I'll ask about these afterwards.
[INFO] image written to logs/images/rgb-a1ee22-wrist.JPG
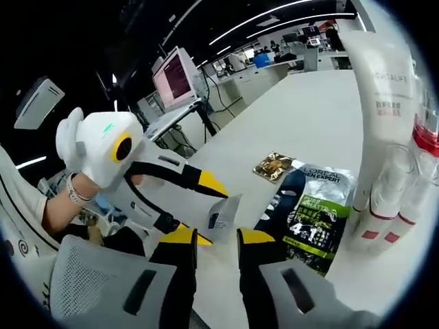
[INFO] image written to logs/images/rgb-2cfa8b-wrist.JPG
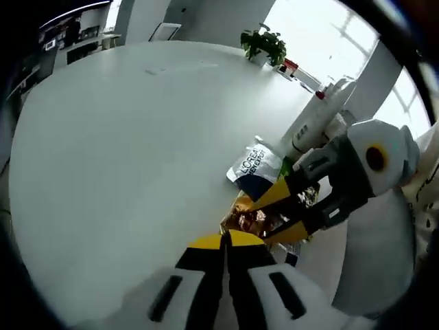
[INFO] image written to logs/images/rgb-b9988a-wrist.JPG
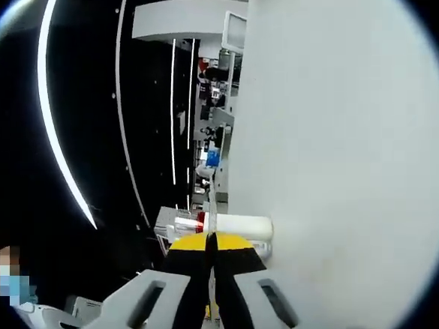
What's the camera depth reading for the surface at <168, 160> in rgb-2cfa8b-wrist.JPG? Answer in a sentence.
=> It's about 6.4 inches away.
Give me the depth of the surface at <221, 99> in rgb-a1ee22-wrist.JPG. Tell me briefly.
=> 131.6 inches.
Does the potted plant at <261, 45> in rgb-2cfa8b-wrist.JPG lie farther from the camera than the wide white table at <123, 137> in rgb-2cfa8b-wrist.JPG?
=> Yep
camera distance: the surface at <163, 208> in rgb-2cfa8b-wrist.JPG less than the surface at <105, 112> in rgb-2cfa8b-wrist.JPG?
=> Yep
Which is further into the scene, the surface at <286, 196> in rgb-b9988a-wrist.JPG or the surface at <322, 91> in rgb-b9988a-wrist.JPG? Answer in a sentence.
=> The surface at <286, 196> in rgb-b9988a-wrist.JPG is further.
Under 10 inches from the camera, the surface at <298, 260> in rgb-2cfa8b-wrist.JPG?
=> Yep
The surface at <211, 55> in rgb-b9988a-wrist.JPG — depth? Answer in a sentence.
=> It's about 169.8 inches away.
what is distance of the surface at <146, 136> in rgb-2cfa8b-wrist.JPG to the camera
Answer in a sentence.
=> I'd say 6.8 inches.
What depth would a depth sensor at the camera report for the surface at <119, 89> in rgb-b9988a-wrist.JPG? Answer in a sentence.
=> The depth is 89.1 inches.
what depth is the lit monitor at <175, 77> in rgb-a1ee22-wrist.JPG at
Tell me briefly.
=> About 20.1 inches.
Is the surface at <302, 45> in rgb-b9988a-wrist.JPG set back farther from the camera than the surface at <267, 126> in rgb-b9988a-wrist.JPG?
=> Nope
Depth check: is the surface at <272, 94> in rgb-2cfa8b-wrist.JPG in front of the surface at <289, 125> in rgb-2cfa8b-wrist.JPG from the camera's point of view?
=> Nope
